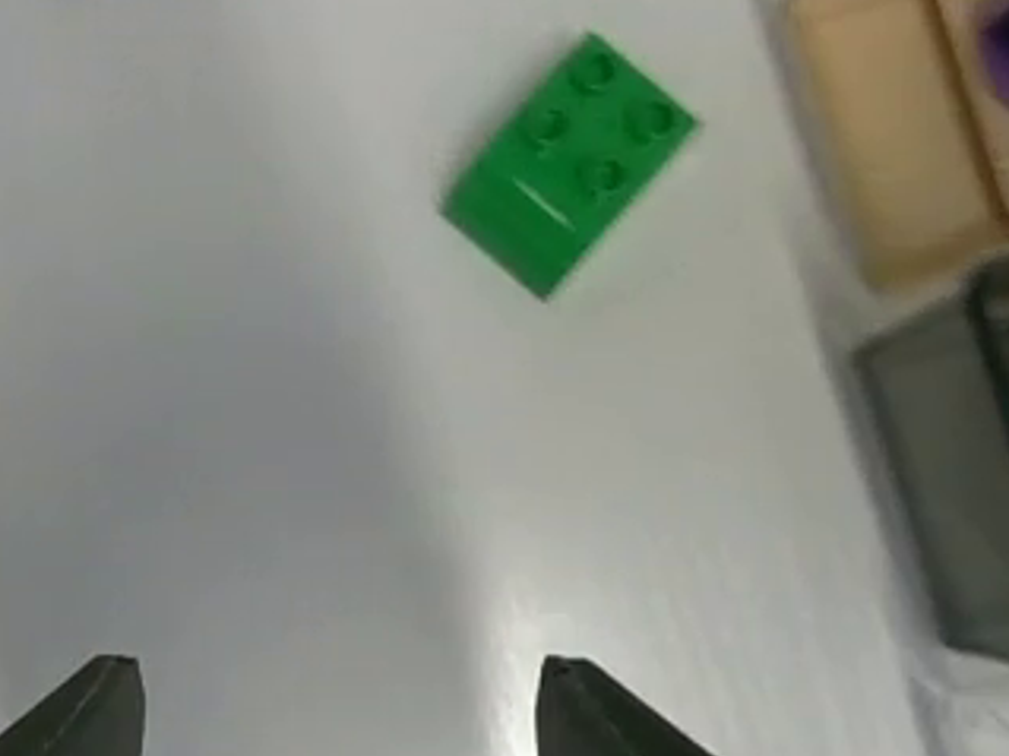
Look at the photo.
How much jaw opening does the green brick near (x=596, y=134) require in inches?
1.2
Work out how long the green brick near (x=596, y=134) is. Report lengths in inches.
1.9
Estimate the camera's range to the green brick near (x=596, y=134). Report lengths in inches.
10.3
